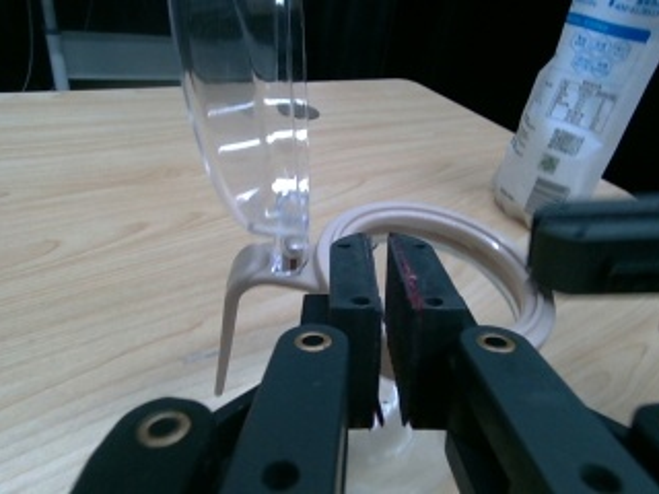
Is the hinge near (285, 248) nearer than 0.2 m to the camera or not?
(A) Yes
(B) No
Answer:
(A)
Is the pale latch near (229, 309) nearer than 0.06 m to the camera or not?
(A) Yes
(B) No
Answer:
(B)
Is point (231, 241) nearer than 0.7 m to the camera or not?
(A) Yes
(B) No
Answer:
(A)
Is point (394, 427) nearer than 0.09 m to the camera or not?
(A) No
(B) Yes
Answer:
(A)
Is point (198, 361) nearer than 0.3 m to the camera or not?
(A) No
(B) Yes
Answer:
(B)
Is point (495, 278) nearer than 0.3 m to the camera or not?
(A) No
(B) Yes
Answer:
(B)
